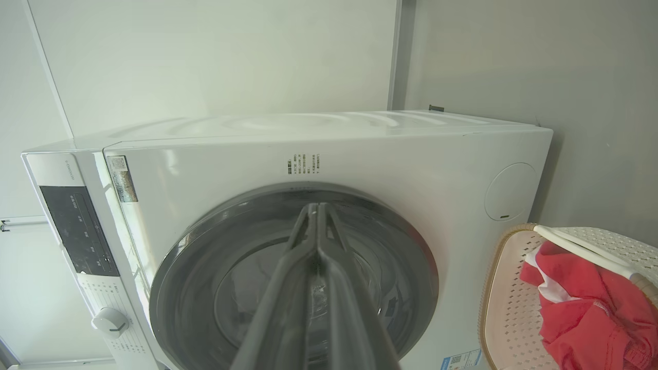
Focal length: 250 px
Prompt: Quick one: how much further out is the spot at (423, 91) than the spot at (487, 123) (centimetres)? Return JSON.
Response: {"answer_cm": 42.6}

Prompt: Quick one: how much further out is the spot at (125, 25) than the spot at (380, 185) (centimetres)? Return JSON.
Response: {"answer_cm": 34.0}

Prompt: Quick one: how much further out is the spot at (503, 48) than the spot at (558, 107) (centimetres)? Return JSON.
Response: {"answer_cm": 11.0}

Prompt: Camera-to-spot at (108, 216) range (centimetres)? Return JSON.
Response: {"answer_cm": 40.4}

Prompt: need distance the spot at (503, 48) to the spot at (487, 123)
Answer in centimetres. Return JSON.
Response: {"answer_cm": 21.5}

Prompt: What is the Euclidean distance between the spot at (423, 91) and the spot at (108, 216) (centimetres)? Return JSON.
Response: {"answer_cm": 98.1}

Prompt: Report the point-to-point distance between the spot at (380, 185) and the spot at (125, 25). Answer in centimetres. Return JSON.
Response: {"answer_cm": 94.5}

